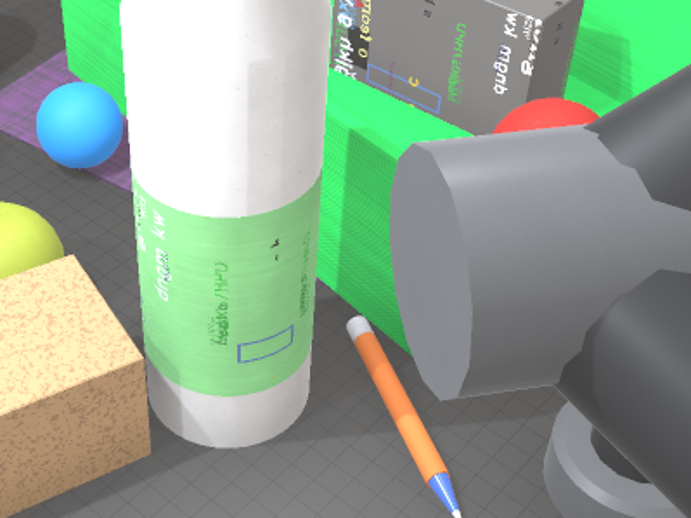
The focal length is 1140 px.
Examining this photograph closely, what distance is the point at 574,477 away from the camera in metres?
0.553

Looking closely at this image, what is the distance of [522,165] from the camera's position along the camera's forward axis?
0.859ft

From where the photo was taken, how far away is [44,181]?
0.744 meters

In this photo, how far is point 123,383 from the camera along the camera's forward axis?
53.9 centimetres

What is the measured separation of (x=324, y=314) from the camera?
0.668 meters

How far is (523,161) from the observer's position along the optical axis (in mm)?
263

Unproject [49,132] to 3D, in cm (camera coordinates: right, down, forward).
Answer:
(-18.9, -8.1, 71.7)

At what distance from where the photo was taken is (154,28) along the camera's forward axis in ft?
1.441

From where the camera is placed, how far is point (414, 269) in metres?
0.288

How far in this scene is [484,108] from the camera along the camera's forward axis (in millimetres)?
782
